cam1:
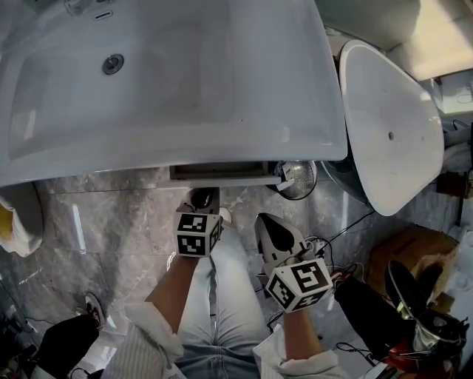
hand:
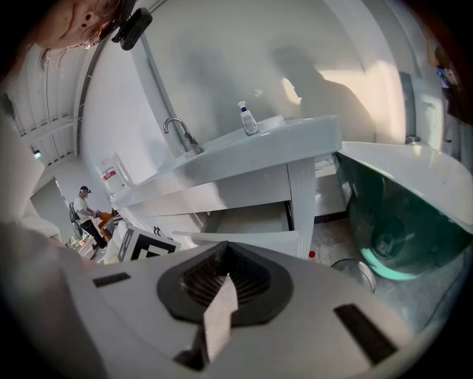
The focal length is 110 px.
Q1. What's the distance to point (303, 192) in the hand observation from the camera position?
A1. 0.195 m.

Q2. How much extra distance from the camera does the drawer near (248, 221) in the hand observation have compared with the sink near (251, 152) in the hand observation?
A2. 0.207 m.

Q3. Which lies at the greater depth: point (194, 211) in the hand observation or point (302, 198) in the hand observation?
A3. Point (194, 211) in the hand observation.

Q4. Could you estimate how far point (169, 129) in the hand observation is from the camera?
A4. 0.723 m.

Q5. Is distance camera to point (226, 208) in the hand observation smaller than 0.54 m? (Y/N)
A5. Y.

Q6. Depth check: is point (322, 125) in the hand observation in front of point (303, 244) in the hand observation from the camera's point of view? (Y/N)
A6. Y.

